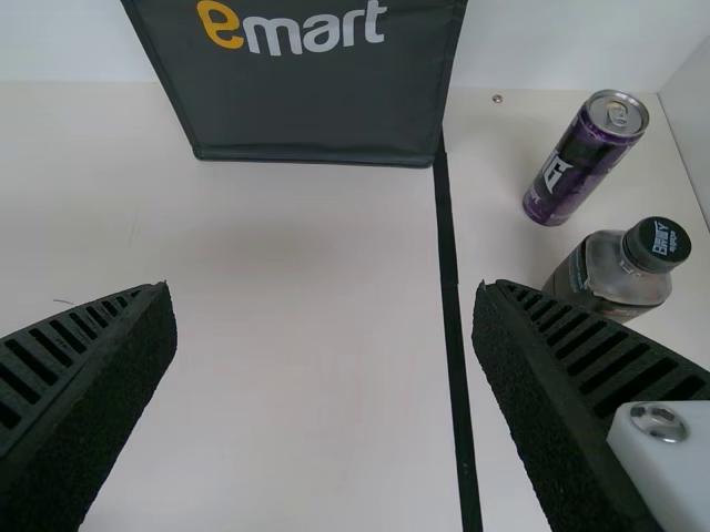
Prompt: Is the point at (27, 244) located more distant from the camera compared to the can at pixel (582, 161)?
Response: Yes.

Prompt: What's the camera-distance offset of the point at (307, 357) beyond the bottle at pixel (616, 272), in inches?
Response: 3.9

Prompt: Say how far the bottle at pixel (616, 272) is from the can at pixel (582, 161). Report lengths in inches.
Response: 4.9

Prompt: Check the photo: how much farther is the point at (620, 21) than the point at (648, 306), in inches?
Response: 6.5

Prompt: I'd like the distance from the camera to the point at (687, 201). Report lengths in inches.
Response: 20.6

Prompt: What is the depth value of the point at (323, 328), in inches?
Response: 17.6

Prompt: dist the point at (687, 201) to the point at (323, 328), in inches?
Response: 18.3

